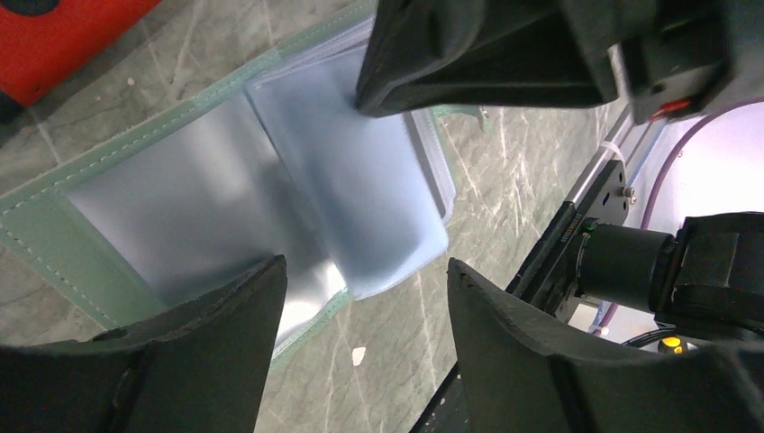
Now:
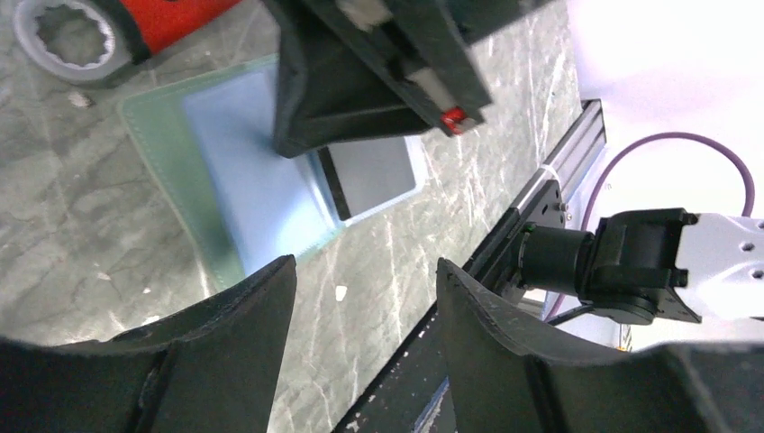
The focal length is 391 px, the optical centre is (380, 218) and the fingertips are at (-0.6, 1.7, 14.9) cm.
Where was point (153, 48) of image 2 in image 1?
[23, 97]
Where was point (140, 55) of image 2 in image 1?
[4, 113]
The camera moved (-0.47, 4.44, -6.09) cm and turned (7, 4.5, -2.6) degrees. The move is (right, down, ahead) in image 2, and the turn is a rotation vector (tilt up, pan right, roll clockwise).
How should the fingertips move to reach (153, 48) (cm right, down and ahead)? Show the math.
In image 1: (23, 97)
Lens distortion: small
Without the rotation = (23, 97) rotated by (-7, -4.5, 2.6) degrees = (-19, 123)
Shift in x = -19 - 153 = -172 px
Pixels from centre = -19 - 380 = -399 px
Depth = (focal length · move right - pixels from centre · move ahead) / shift = (391 · (-0.47) - (-399) · (-6.09)) / (-172) = (-183.77 - 2429.91) / (-172) = -2613.68 / (-172) = 15.2 cm
Right of the camera ≈ -9.0 cm
Down from the camera ≈ -6.7 cm
Offset = (right, down, depth) - fingertips = (-9.0, -6.7, 15.2) - (-0.6, 1.7, 14.9) = (-8.4, -8.4, 0.3) cm
Would the fingertips close on that exact spot? no
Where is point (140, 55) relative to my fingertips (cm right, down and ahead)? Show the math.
In image 1: (4, 113)
Lens distortion: small
Without the rotation = (4, 113) rotated by (-7, -4.5, 2.6) degrees = (-43, 138)
Shift in x = -43 - 140 = -183 px
Pixels from centre = -43 - 380 = -423 px
Depth = (focal length · move right - pixels from centre · move ahead) / shift = (391 · (-0.47) - (-423) · (-6.09)) / (-183) = (-183.77 - 2576.07) / (-183) = -2759.84 / (-183) = 15.1 cm
Right of the camera ≈ -9.4 cm
Down from the camera ≈ -6.4 cm
Offset = (right, down, depth) - fingertips = (-9.4, -6.4, 15.1) - (-0.6, 1.7, 14.9) = (-8.8, -8.1, 0.2) cm
Would the fingertips close on that exact spot? no
